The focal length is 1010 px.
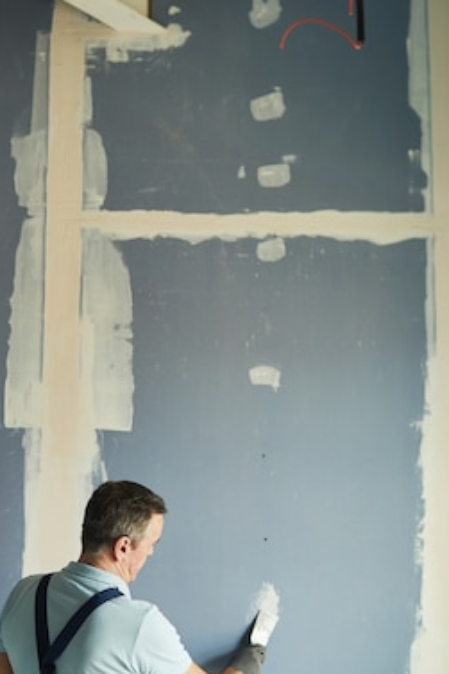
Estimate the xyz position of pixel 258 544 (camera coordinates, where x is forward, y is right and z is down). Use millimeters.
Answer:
(2817, 94, 574)

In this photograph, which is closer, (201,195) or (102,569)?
(102,569)

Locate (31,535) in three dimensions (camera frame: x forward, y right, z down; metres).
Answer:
(2.80, -0.53, 0.55)

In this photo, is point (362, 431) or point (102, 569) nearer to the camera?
point (102, 569)

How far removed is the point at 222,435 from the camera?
284 centimetres

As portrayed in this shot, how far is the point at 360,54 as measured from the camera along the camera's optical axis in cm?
294

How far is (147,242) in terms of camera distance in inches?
113

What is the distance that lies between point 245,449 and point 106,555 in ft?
2.36

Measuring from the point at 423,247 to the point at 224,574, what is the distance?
1076mm

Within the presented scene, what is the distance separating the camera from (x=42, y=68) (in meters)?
2.91

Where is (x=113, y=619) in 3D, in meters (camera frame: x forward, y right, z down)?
(2.07, -0.23, 0.58)

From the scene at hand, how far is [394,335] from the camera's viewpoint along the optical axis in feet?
9.41

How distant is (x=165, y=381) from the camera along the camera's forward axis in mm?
2842

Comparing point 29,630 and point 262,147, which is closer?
point 29,630

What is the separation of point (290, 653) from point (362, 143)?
4.74 ft

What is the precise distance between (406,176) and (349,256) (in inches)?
11.3

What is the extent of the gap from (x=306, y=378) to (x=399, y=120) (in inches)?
31.3

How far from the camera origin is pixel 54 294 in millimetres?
2843

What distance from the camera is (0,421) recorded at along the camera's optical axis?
9.26ft

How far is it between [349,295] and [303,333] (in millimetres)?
171

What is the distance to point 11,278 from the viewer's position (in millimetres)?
2852
